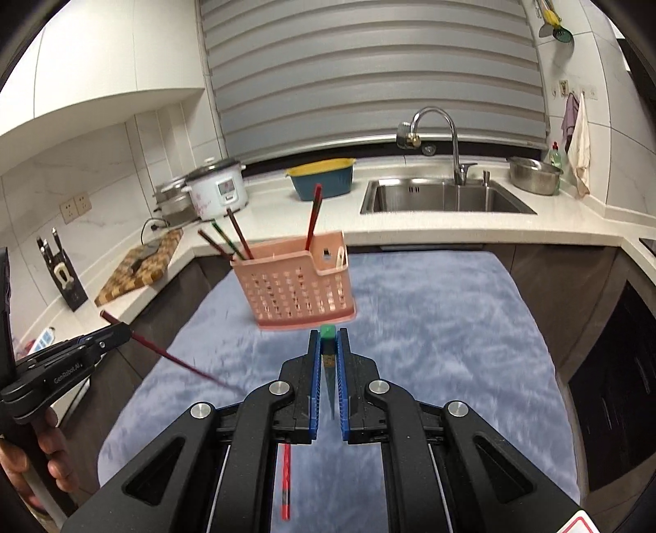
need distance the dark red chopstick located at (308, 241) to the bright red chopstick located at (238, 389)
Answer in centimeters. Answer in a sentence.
The straight-line distance between the dark red chopstick located at (308, 241) and the bright red chopstick located at (238, 389) is 26.3 centimeters.

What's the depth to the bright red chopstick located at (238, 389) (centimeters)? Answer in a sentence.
The bright red chopstick located at (238, 389) lies at roughly 34.6 centimeters from the camera.

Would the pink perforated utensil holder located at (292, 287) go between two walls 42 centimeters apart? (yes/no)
yes

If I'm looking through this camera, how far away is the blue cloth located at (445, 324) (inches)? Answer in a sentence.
Relative to the camera, the blue cloth located at (445, 324) sits at a depth of 14.8 inches.

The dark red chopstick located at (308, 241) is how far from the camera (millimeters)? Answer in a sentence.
The depth of the dark red chopstick located at (308, 241) is 412 millimeters.

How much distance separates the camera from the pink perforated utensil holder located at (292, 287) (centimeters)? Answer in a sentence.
Looking through the camera, the pink perforated utensil holder located at (292, 287) is about 40.9 centimeters away.

